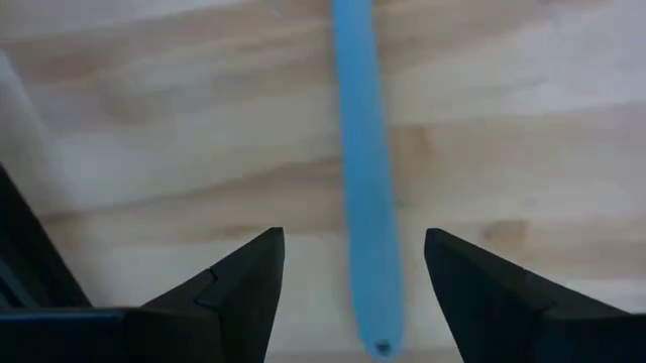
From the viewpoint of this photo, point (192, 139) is 13 cm away.
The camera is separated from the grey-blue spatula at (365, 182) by 13 cm.
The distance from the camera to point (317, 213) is 14 cm.
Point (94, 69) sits 12 cm from the camera.
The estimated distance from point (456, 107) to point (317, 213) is 7 cm.
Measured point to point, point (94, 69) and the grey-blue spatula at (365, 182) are 11 cm apart.
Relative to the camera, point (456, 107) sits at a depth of 11 cm.
